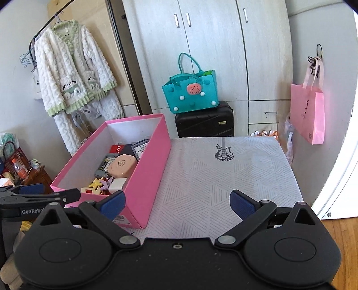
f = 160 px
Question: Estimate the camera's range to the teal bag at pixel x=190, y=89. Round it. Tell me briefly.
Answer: 0.87m, roughly.

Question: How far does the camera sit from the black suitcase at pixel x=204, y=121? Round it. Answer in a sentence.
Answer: It's roughly 0.97m from the lens.

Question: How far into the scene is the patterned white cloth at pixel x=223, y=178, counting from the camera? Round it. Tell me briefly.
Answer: Roughly 0.38m from the viewpoint.

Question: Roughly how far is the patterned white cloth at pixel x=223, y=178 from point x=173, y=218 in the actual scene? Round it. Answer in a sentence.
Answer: The distance is about 0.15m.

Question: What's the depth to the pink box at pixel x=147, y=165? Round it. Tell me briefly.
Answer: Roughly 0.33m from the viewpoint.

